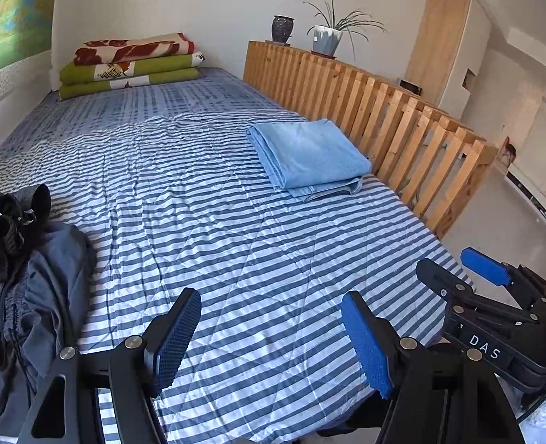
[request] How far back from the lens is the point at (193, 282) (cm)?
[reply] 34.4cm
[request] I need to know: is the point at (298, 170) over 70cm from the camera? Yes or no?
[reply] no
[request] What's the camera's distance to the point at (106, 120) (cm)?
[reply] 71.3cm
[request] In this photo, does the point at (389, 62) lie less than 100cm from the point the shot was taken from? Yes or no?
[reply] no
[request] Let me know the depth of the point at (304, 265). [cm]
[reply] 40.2cm
